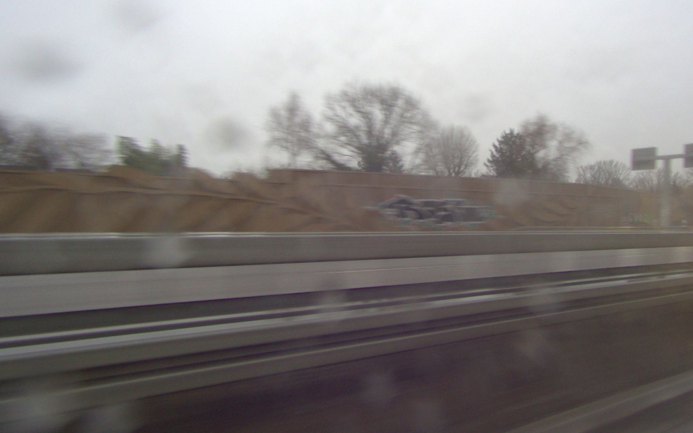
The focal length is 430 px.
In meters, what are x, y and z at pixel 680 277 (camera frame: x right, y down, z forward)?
(4.10, 0.72, 5.08)

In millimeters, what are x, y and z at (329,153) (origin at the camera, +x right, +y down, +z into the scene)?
(-1509, -5629, 40484)

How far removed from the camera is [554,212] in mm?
31006

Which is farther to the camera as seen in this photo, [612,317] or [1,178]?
[1,178]

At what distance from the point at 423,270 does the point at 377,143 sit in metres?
43.9

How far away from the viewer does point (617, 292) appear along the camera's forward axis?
177 inches

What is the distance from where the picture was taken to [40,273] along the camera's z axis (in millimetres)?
2294

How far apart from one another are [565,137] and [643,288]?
47.0 meters

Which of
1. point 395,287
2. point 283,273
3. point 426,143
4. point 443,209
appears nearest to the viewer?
point 283,273

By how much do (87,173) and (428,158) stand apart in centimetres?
2905

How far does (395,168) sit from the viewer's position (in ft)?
137

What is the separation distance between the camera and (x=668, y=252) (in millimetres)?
5372

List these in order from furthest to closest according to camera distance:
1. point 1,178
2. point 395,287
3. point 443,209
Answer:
point 443,209
point 1,178
point 395,287

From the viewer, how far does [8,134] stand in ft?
162

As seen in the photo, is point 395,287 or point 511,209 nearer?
point 395,287

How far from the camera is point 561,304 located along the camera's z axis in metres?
4.06

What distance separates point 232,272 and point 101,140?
165 ft

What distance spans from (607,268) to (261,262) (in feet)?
16.9

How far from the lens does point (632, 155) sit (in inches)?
1460

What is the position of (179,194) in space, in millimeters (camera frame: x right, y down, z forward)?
(-8586, -1098, 23070)

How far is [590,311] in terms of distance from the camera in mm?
4242

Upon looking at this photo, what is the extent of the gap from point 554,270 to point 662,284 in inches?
48.3

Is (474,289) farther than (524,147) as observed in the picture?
No
